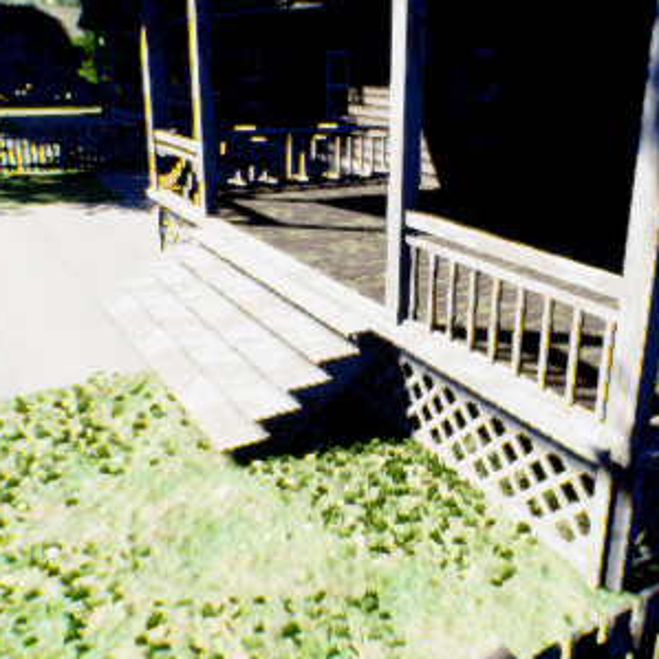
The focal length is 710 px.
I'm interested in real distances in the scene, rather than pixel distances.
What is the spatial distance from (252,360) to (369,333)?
1.14 m

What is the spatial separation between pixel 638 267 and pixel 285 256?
506 centimetres

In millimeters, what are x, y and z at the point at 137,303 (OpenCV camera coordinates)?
(-2466, -381, 9564)

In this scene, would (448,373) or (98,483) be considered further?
(98,483)

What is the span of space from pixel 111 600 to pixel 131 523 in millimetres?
784

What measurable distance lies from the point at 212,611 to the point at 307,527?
37.8 inches

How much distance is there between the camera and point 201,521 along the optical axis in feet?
17.9

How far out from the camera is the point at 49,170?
20898mm

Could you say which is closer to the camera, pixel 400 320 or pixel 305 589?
pixel 305 589

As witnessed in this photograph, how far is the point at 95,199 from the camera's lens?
56.6 feet

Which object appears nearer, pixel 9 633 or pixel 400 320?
pixel 9 633

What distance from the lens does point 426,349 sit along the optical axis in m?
5.68

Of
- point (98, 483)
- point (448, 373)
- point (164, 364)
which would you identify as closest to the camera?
point (448, 373)

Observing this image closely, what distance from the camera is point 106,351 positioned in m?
8.49

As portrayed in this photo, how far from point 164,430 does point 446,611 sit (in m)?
3.26

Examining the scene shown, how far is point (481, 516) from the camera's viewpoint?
539cm

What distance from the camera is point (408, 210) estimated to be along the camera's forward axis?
5.88m

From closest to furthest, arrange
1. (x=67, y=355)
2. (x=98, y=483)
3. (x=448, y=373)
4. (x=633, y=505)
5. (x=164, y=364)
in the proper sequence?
1. (x=633, y=505)
2. (x=448, y=373)
3. (x=98, y=483)
4. (x=164, y=364)
5. (x=67, y=355)

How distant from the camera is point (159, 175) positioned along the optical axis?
12.3 m

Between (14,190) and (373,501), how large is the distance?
52.1ft

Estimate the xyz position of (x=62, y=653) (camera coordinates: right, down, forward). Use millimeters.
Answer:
(-1486, 1825, 4339)

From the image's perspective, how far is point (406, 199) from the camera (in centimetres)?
584

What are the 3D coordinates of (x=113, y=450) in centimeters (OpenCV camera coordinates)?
(-183, 102, 642)
